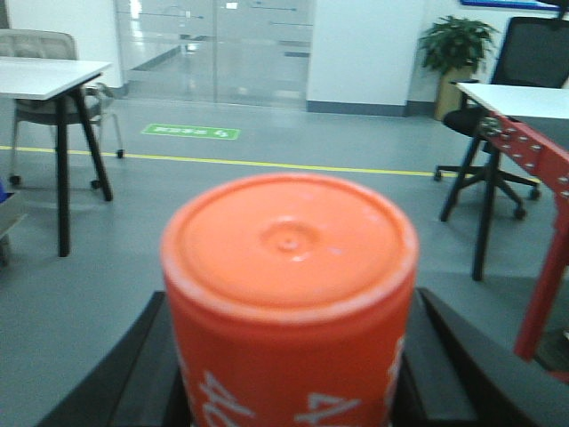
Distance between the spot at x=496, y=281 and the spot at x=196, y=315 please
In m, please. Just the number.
2.14
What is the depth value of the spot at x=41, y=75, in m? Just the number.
1.98
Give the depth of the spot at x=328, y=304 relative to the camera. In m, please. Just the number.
0.07
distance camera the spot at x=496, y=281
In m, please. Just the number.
1.96
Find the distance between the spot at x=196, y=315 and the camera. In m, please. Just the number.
0.07
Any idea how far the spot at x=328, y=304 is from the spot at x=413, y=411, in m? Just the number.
0.03
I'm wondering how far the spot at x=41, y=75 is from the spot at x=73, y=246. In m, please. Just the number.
0.79
